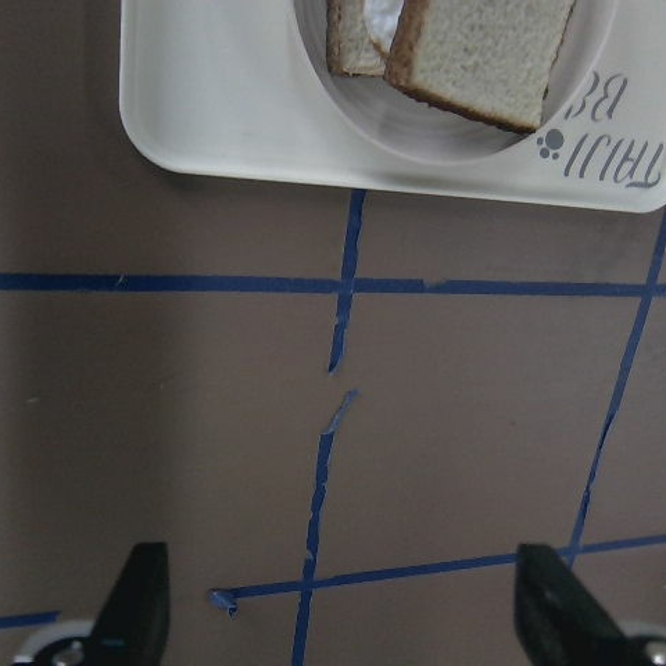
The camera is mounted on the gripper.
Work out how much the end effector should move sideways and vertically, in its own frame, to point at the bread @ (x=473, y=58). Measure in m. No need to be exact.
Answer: right 0.08 metres, then up 0.18 metres
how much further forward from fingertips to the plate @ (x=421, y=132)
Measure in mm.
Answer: 243 millimetres
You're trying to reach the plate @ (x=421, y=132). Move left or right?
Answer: right
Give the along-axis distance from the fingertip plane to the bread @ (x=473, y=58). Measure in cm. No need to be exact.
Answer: 20 centimetres
